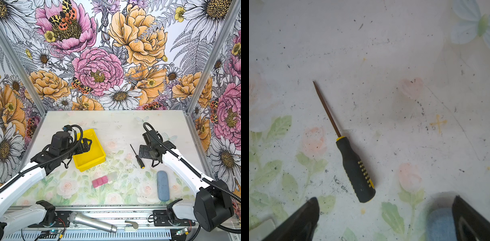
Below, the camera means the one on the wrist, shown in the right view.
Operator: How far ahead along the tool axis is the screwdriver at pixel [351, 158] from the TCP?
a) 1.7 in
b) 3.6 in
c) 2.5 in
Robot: b
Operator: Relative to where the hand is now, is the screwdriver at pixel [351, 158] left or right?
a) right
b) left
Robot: b
